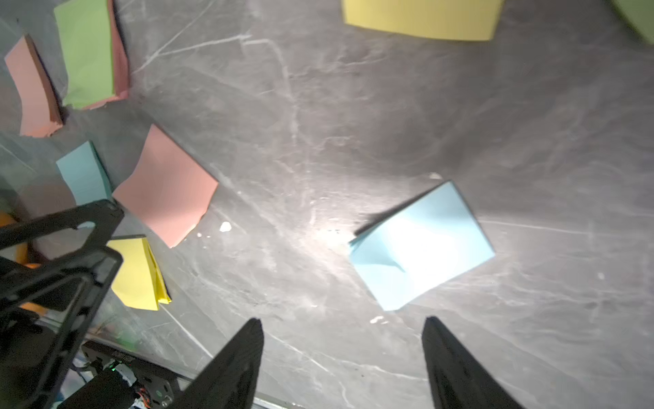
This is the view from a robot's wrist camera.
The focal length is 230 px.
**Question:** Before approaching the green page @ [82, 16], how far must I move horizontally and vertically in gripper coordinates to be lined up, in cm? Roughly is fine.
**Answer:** You'd move 20 cm to the left and 13 cm up.

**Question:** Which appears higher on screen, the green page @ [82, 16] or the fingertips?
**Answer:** In the frame, the green page @ [82, 16] appears higher than the fingertips.

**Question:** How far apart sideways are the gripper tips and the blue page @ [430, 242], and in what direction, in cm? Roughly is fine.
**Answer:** 6 cm to the right, approximately.

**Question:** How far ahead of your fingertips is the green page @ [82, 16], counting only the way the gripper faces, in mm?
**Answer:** Approx. 157 mm.

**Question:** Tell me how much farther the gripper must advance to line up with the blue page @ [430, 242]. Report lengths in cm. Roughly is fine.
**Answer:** Around 6 cm to go.

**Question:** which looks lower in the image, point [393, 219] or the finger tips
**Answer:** In the image, the finger tips appear lower than point [393, 219].

